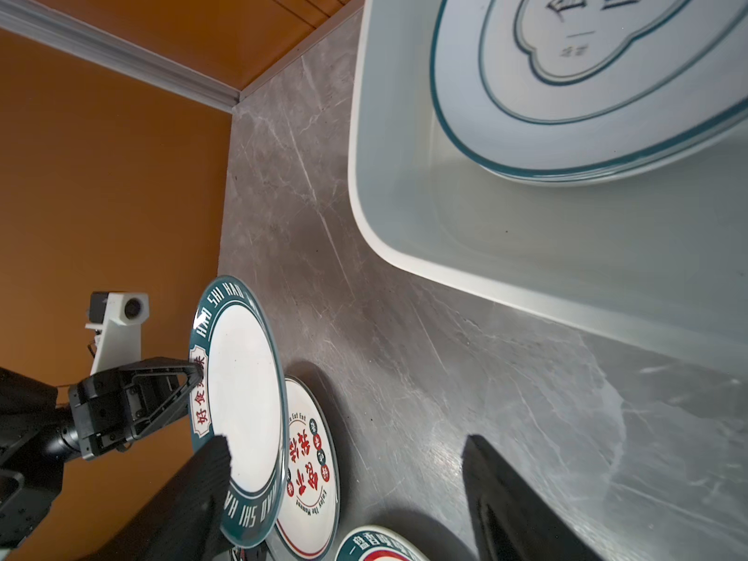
gap fingertips the plastic bin at [537, 243] (centimeters) = 19
fingertip-to-white plate at [610, 97] distance (centimeters) = 21
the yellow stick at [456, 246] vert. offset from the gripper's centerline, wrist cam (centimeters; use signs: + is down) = Can't see any yellow stick
